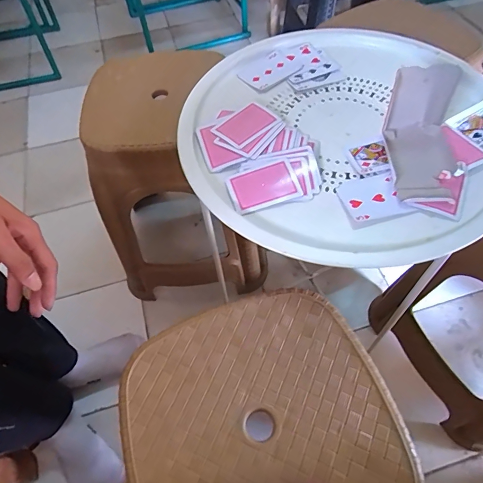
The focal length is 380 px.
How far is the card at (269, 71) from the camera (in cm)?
61.7
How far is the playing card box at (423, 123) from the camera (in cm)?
46.1
